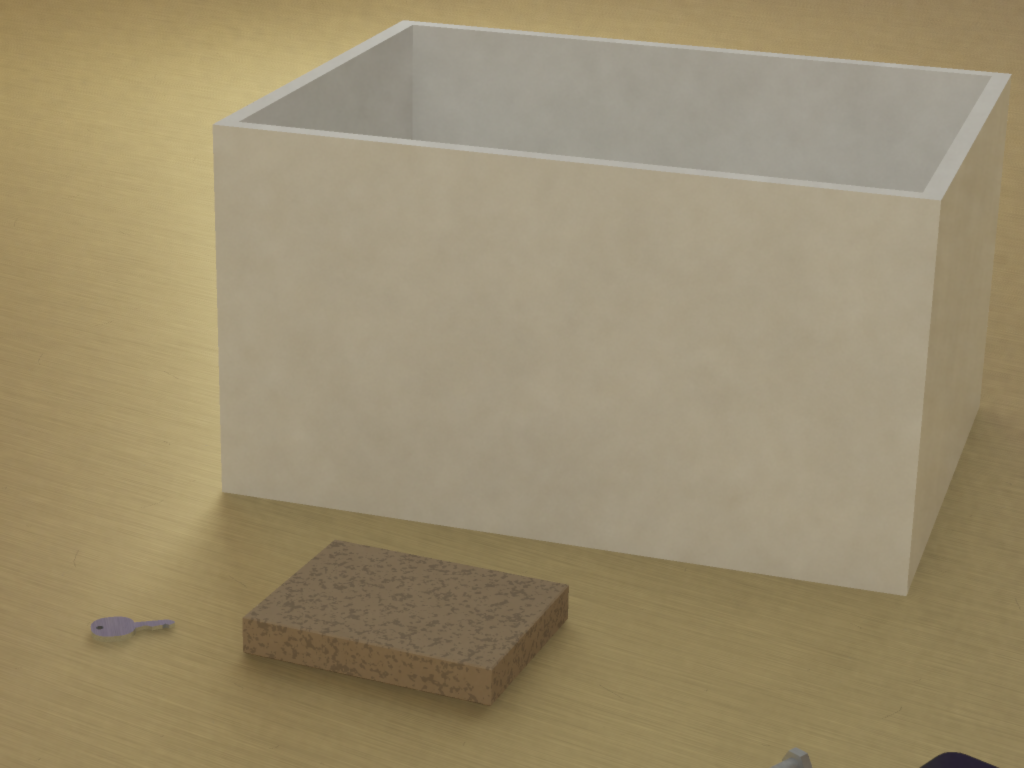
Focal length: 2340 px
From this vantage point, how far off is the key at pixel (123, 628)?

1.19 metres

From the camera, how far is the box at pixel (408, 621)?

1.17 metres

Distance between the box at pixel (408, 621) and the spot at (512, 665) please

0.06 metres

From where this photo was taken, how far away is the spot at (441, 568)?

1.23 metres

I'd like the distance from the camera to the spot at (15, 344).

1.60 metres

Between the key at pixel (123, 628) and the spot at (15, 344), how far is it?

0.45 metres

